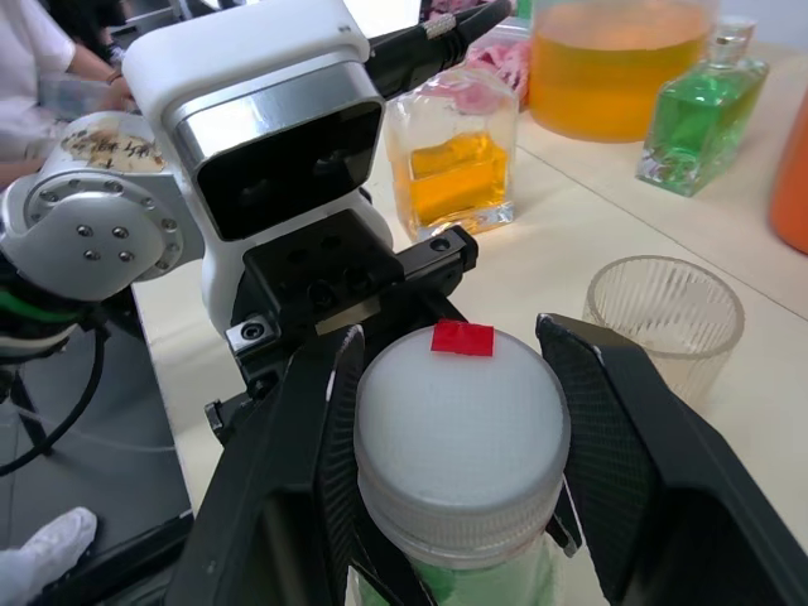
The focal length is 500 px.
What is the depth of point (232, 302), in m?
0.142
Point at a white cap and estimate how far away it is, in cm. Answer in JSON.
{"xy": [461, 436], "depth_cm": 8.1}
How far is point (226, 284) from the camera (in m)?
0.138
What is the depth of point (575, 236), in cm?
41.2
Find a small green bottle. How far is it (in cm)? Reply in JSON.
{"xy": [701, 106], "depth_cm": 39.6}
